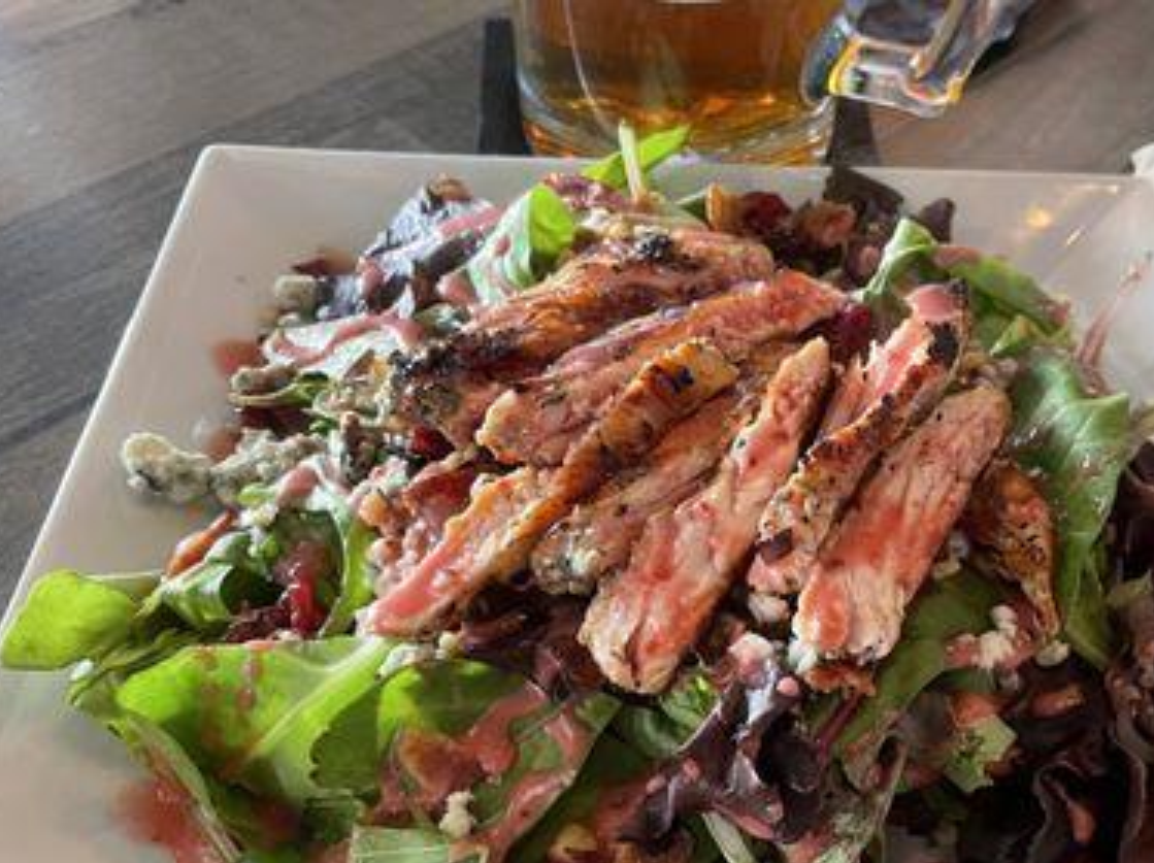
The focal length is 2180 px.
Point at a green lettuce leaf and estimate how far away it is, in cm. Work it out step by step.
Pixel: (1075, 484)
Opposite edges: (1059, 354), (1099, 666)
Size in pixels = √((1099 − 1059)² + (666 − 354)²) = 315 px
True size ≈ 7.3 cm
Depth = focal length × true size / size in pixels = 2180 × 7.3 / 315 = 50.5 cm
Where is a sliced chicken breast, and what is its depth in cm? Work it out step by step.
Pixel: (703, 536)
Opposite edges: (611, 678), (827, 347)
Size in pixels = √((827 − 611)² + (678 − 347)²) = 395 px
True size ≈ 8.7 cm
Depth = focal length × true size / size in pixels = 2180 × 8.7 / 395 = 48.0 cm
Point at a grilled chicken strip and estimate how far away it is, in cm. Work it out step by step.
Pixel: (564, 320)
Opposite edges: (391, 406), (756, 242)
Size in pixels = √((756 − 391)² + (406 − 242)²) = 400 px
True size ≈ 9.5 cm
Depth = focal length × true size / size in pixels = 2180 × 9.5 / 400 = 51.8 cm
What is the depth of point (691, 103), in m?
0.657
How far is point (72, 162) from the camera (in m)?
0.694
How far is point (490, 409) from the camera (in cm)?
49.2
